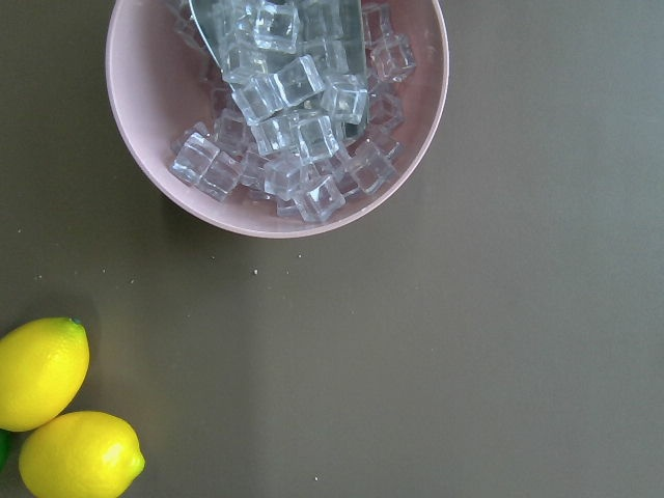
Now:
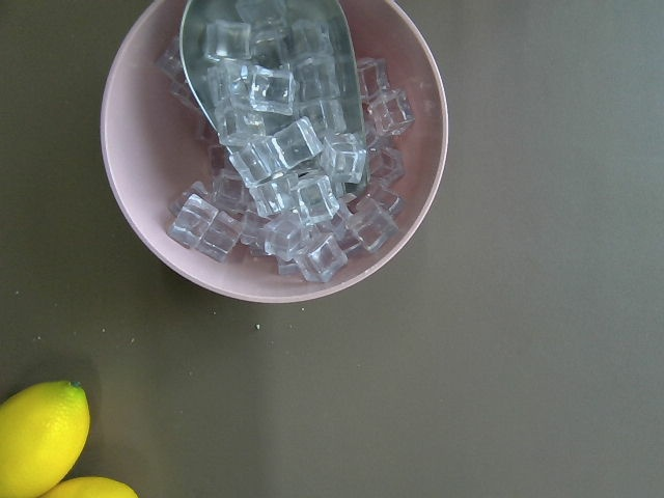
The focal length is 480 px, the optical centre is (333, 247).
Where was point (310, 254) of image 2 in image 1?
[309, 193]
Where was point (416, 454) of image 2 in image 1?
[405, 400]
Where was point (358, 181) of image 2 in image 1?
[358, 122]
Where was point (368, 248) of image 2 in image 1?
[366, 191]
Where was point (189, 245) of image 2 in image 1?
[190, 182]
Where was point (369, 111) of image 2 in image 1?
[372, 57]
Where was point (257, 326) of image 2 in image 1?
[255, 271]
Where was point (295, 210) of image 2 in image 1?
[295, 149]
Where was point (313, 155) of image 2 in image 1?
[315, 92]
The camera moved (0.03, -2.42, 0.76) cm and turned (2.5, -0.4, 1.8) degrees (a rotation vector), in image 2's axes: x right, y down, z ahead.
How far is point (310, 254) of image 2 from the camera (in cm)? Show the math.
Match in image 1: (309, 193)
Lens distortion: small
Corrected for the turn = (309, 193) rotated by (-2.5, 0.4, -1.8) degrees = (311, 215)
Parallax in y = 215 - 254 = -39 px
Pixels from centre = 215 - 247 = -32 px
Depth = (focal length * move down - pixels from centre * move ahead) / parallax = (480 * (-2.42) - (-32) * 0.76) / (-39) = (-1161.6 - (-24.32)) / (-39) = -1137.28 / (-39) = 29.2 cm
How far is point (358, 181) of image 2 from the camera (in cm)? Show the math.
Match in image 1: (358, 122)
Lens distortion: small
Corrected for the turn = (358, 122) rotated by (-2.5, 0.4, -1.8) degrees = (358, 143)
Parallax in y = 143 - 181 = -38 px
Pixels from centre = 143 - 247 = -104 px
Depth = (focal length * move down - pixels from centre * move ahead) / parallax = (480 * (-2.42) - (-104) * 0.76) / (-38) = (-1161.6 - (-79.04)) / (-38) = -1082.56 / (-38) = 28.5 cm
